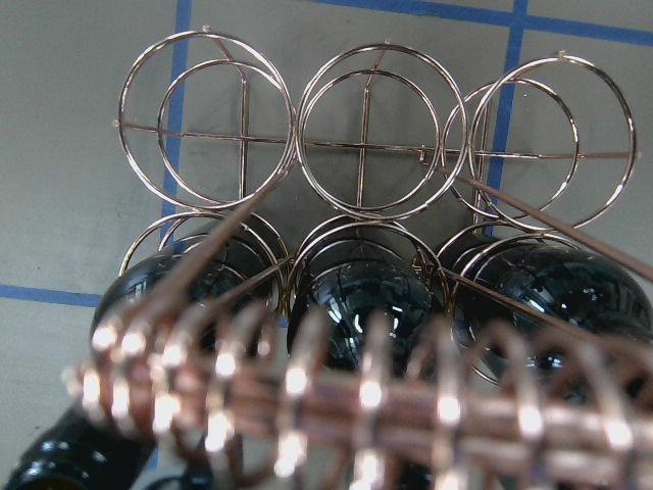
Q: How close are the fingertips to the blurred twisted handle seen at (358, 398), distance-wise? Tell me briefly.
A: The distance from the fingertips to the blurred twisted handle seen at (358, 398) is 0.065 metres.
